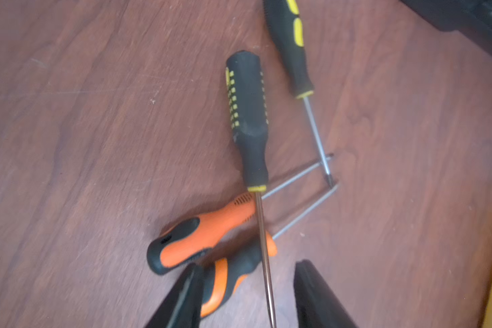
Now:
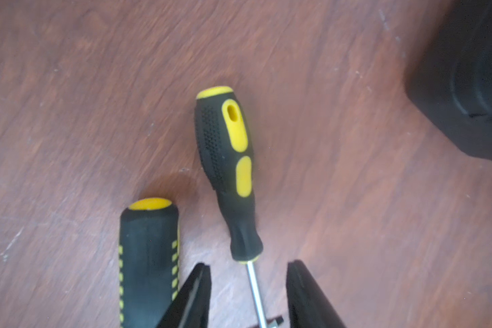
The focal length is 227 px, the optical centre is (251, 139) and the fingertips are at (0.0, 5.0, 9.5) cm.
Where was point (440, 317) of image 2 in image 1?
[455, 163]
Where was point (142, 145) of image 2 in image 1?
[229, 31]
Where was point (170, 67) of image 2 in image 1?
out of view
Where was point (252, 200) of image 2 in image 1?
[304, 53]
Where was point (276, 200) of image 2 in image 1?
[317, 67]
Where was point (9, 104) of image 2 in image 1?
[153, 8]
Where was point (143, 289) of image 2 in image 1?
[248, 94]
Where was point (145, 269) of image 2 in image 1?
[248, 81]
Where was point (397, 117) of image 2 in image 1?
[391, 11]
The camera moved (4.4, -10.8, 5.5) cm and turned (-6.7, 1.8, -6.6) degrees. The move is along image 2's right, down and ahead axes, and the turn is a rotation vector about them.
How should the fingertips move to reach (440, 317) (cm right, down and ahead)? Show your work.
Match in image 1: (455, 163)
Lens distortion: small
Without the rotation = (455, 163) rotated by (6.7, -1.8, 6.6) degrees = (438, 158)
Shift in y = 158 - 317 = -159 px
Pixels from centre = 158 - 139 = 19 px
Depth = (focal length × move down - pixels from centre × move ahead) / shift = (227 × (-10.8) - 19 × 5.5) / (-159) = (-2451.6 - 104.5) / (-159) = -2556.1 / (-159) = 16.1 cm
Right of the camera ≈ 13.6 cm
Down from the camera ≈ 11.9 cm
Offset = (right, down, depth) - fingertips = (13.6, 11.9, 16.1) - (0.0, 5.0, 9.5) = (13.6, 6.9, 6.6) cm
If I closed now, would that point be between the fingertips? no
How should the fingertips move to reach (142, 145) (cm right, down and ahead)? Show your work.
Match in image 1: (229, 31)
Lens distortion: small
Without the rotation = (229, 31) rotated by (6.7, -1.8, 6.6) degrees = (235, -6)
Shift in y = -6 - 145 = -151 px
Pixels from centre = -6 - 139 = -145 px
Depth = (focal length × move down - pixels from centre × move ahead) / shift = (227 × (-10.8) - (-145) × 5.5) / (-151) = (-2451.6 - (-797.5)) / (-151) = -1654.1 / (-151) = 11.0 cm
Right of the camera = (x - centre x) × depth / focal length = (142 - 251) × 11.0 / 227 = -5.3 cm
Down from the camera = (y - centre y) × depth / focal length = (145 - 139) × 11.0 / 227 = 0.3 cm
Offset = (right, down, depth) - fingertips = (-5.3, 0.3, 11.0) - (0.0, 5.0, 9.5) = (-5.3, -4.7, 1.5) cm
If I closed now, would that point be between the fingertips? no
